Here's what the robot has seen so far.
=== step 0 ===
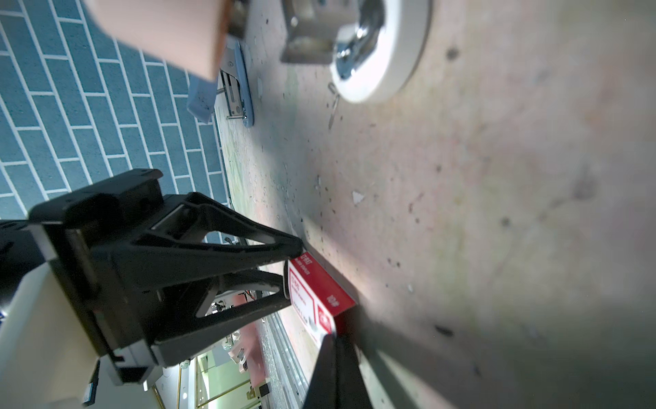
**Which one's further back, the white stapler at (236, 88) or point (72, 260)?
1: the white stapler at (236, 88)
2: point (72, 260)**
1

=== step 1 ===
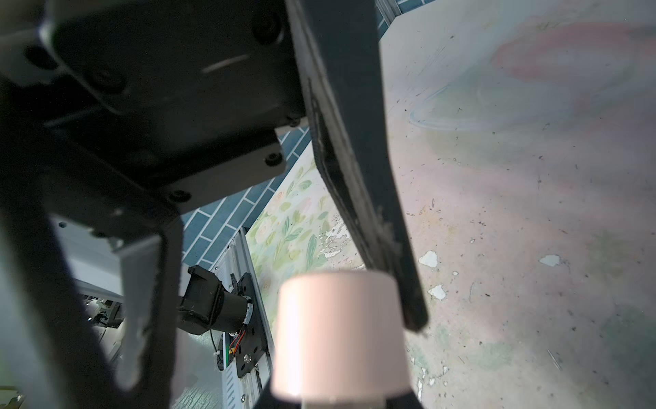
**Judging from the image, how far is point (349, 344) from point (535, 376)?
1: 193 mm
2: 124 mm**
1

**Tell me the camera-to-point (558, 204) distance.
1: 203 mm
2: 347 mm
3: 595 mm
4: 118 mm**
1

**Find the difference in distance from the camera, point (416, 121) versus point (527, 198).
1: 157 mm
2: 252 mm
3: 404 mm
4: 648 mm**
1

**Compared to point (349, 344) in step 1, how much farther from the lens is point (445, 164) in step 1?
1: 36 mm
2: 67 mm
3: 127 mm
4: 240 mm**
4

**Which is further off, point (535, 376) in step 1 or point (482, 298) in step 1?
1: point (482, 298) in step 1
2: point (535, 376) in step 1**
1

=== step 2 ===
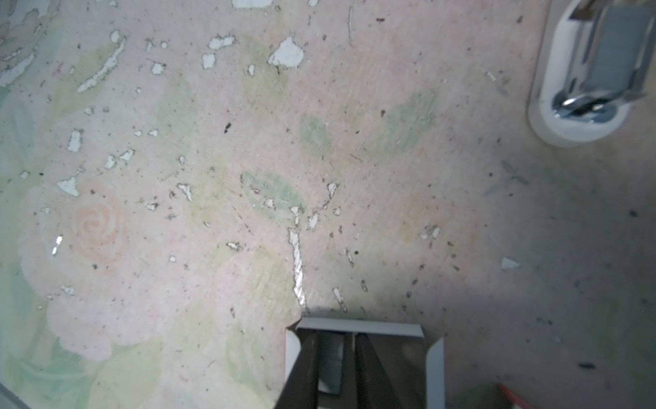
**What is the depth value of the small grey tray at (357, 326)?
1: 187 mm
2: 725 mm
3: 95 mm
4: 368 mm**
3

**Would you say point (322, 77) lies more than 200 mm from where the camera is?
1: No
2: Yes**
1

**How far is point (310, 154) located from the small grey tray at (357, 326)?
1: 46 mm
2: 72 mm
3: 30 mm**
2

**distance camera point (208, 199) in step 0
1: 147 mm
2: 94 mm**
1

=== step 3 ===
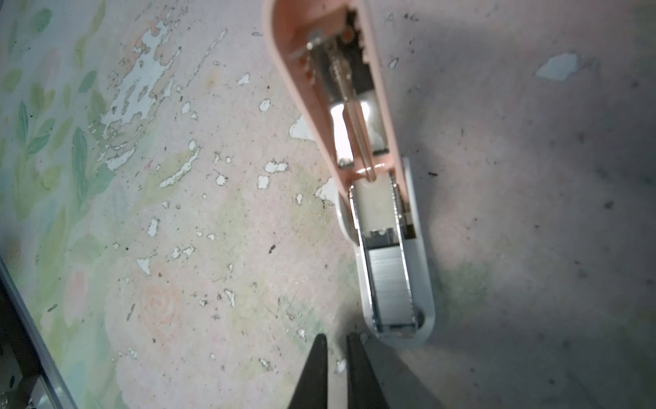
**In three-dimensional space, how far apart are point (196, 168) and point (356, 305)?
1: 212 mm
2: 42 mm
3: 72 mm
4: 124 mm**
4

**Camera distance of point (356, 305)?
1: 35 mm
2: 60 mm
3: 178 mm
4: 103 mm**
4

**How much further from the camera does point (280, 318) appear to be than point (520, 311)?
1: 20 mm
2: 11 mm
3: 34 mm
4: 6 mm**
3

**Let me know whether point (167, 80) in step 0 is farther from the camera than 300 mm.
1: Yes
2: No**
1

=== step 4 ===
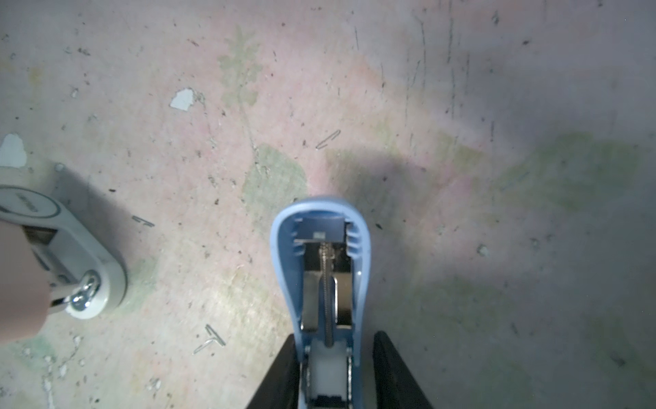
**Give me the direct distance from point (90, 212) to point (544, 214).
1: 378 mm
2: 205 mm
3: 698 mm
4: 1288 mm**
2

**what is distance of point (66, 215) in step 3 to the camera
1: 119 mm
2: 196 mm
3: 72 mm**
2

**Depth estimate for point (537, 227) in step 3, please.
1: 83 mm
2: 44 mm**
1

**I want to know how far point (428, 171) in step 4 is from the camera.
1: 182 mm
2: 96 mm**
2

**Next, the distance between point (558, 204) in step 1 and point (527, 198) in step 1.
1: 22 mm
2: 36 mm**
1

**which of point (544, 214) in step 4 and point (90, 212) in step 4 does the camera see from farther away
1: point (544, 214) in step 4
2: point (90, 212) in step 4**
2

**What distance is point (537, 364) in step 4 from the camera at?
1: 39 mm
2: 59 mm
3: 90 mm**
3

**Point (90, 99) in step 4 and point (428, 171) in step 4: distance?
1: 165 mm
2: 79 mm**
1

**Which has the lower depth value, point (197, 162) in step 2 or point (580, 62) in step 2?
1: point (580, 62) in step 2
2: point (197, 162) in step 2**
1

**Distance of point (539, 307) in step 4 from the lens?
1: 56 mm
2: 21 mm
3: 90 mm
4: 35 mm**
3

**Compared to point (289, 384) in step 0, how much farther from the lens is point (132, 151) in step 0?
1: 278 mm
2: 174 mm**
1

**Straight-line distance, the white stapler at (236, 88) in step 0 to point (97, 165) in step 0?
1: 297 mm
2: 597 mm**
2

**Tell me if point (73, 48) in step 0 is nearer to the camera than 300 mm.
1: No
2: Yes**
1

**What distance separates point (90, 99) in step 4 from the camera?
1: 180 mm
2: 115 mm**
2

